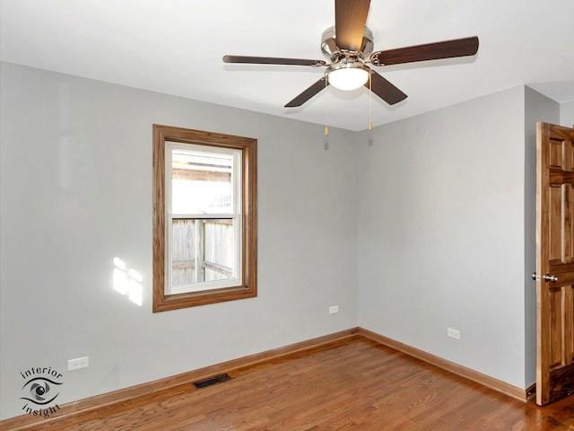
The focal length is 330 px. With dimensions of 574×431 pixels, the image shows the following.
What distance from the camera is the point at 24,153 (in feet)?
8.10

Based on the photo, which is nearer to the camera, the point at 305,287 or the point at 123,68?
the point at 123,68

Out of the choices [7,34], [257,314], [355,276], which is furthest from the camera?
[355,276]

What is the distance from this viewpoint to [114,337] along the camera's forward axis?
2787 mm

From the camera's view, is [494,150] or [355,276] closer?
[494,150]

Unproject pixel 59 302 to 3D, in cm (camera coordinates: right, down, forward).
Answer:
(-175, 67, 258)

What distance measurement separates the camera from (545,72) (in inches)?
100

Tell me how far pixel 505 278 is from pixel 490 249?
0.91 feet

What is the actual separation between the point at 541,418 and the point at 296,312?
2.28 meters

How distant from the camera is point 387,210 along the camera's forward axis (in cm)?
400

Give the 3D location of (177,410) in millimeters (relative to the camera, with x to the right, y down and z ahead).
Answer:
(-869, 1543, 2645)

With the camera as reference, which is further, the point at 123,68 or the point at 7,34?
the point at 123,68

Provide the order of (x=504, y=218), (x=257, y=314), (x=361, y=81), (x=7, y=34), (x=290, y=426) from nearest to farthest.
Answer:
(x=361, y=81) → (x=7, y=34) → (x=290, y=426) → (x=504, y=218) → (x=257, y=314)

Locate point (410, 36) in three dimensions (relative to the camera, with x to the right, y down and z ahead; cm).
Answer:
(75, -109, 204)

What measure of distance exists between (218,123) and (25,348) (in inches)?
95.4

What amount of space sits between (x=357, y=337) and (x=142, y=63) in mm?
3744

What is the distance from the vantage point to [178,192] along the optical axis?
325 cm

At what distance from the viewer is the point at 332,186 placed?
416 centimetres

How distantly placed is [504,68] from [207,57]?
2.18 m

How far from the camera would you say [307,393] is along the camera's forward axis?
290cm

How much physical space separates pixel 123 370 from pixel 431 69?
3463 millimetres

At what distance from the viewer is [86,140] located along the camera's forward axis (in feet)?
8.86

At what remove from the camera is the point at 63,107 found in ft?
8.56
